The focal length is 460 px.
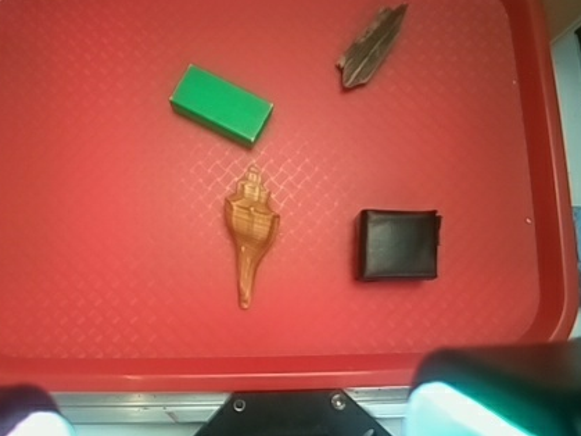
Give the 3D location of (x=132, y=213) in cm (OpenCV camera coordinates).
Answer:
(-10.2, -0.4, 29.1)

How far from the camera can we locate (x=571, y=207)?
0.308 metres

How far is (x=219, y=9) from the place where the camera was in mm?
321

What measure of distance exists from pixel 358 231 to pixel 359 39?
0.431 feet

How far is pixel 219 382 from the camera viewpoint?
27.0 cm

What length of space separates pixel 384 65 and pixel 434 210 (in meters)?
0.105

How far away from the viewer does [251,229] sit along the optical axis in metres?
0.286

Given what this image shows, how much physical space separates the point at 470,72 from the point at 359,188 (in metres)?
0.116

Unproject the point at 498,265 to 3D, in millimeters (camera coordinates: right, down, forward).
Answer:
(138, 31, 311)

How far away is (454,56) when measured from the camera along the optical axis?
1.094ft

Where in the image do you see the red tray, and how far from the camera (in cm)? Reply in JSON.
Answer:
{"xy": [240, 365], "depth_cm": 27.5}

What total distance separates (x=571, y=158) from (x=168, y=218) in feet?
0.932

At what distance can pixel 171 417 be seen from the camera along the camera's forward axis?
0.897 feet

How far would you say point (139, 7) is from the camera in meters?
0.316

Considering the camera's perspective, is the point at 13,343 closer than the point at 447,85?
Yes

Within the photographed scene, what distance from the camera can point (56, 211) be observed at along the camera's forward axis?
285 mm

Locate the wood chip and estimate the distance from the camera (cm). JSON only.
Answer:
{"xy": [372, 45], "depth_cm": 32.1}
